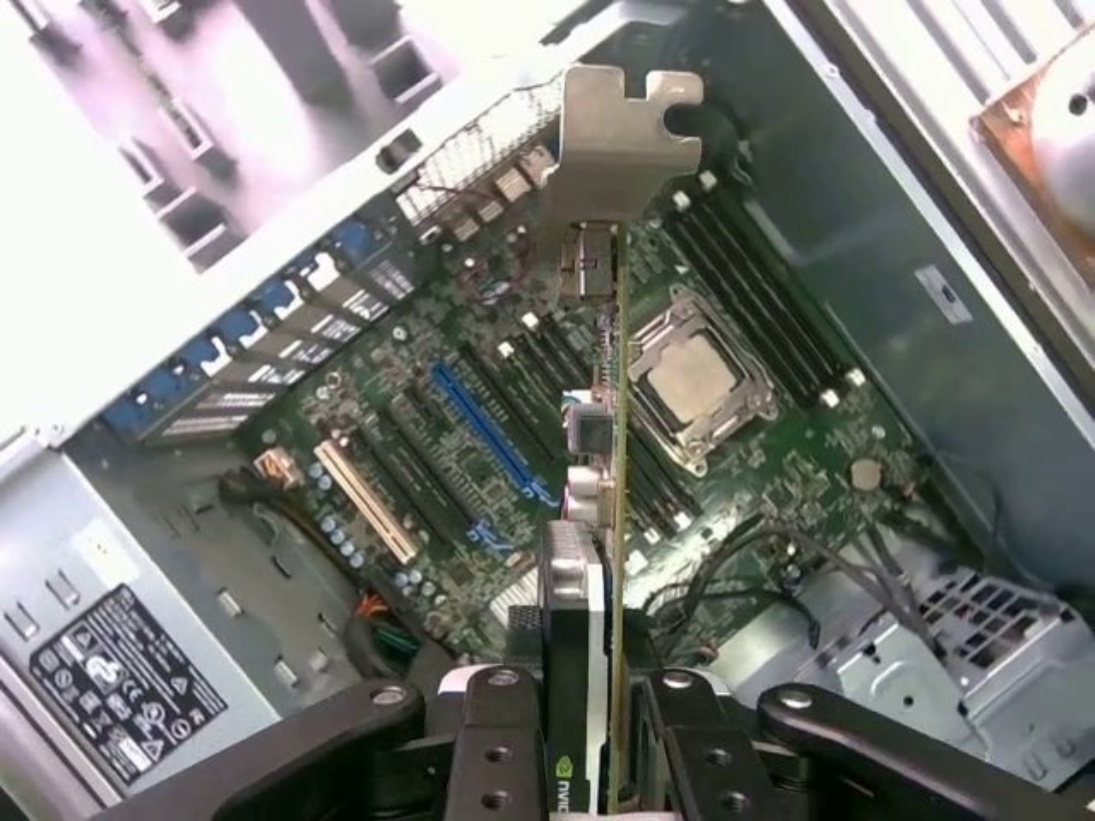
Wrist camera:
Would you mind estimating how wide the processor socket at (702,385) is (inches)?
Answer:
3.0 in
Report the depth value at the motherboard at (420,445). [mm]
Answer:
406 mm
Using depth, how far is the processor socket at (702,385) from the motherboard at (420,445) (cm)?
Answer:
17.3 cm
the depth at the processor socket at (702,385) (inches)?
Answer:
15.9 in
